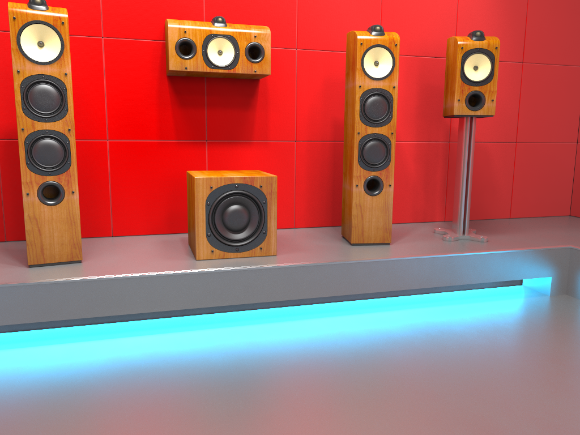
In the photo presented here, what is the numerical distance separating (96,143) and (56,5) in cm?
66

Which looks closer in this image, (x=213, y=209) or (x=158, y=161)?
(x=213, y=209)

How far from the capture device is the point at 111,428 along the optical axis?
4.46 ft

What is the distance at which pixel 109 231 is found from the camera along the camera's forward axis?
2621 millimetres

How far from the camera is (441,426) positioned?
54.5 inches

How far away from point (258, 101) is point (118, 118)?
29.0 inches

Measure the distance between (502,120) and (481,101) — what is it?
2.66 feet

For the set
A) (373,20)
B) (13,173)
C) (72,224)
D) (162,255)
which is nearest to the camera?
(72,224)

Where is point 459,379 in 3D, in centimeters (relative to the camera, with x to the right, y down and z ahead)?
(56, 53, 165)

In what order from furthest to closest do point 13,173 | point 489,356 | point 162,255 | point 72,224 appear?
point 13,173
point 162,255
point 72,224
point 489,356

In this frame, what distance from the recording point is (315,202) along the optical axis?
2.93 metres

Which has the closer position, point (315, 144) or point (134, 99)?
point (134, 99)

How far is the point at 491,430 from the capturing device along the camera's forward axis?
1.37m

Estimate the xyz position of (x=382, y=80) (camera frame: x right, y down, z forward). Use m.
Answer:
(0.43, -0.64, 2.36)

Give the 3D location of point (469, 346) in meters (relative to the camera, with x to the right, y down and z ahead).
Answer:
(0.68, 0.49, 1.91)

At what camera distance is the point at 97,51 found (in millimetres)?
2471

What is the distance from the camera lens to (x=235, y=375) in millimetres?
1661

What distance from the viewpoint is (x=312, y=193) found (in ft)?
9.56

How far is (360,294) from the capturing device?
244 centimetres

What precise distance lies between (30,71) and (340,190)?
1708 mm

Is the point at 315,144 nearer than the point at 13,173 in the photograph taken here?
No

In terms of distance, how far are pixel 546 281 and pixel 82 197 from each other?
239 cm

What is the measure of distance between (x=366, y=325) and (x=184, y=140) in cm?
135
